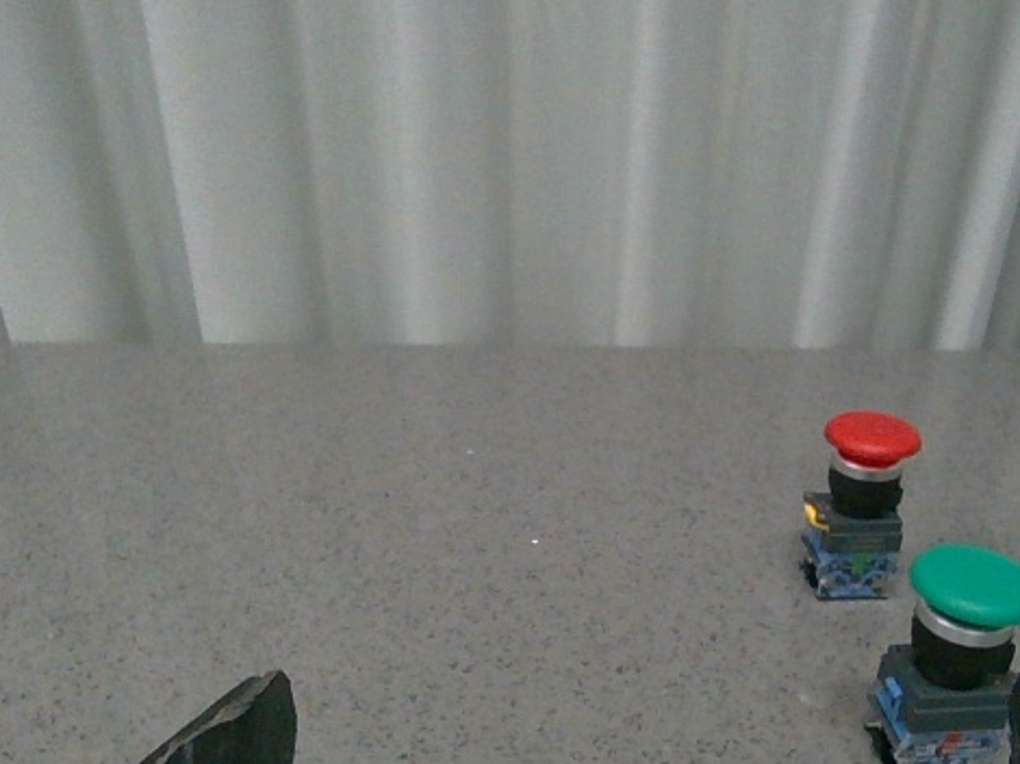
gripper aperture needed for the red button at column 873, row 441?
3.7 cm
Which is closer to the camera if you compare the red button at column 873, row 441 and the green button at column 975, row 584?
The green button
